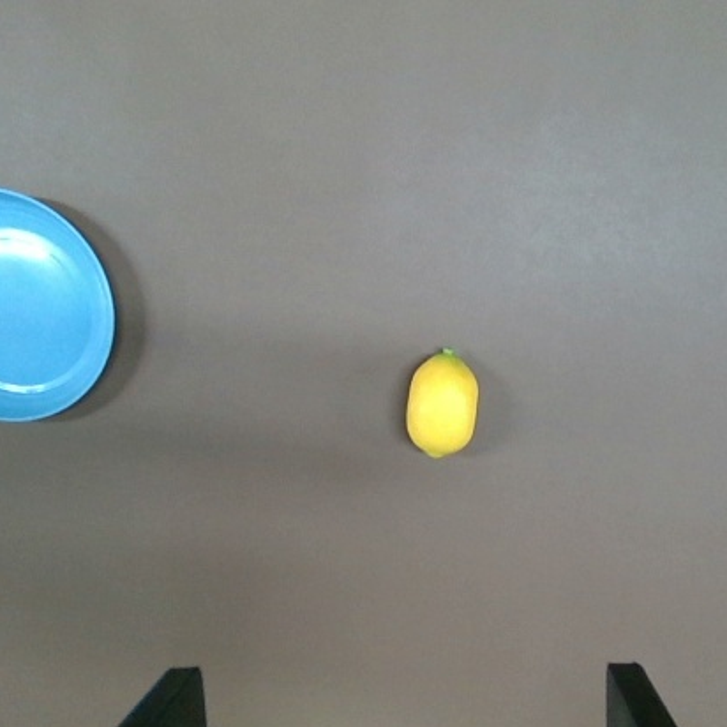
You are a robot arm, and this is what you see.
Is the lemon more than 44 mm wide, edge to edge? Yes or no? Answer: yes
